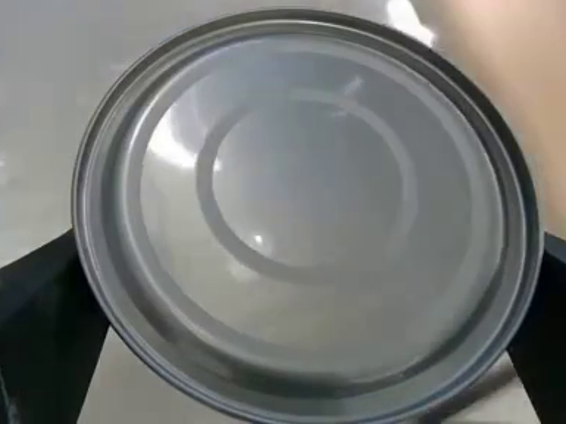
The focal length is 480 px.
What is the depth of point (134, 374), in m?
0.241
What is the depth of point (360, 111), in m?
0.089
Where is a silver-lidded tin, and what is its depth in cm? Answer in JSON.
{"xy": [300, 202], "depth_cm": 8.4}
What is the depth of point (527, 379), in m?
0.087
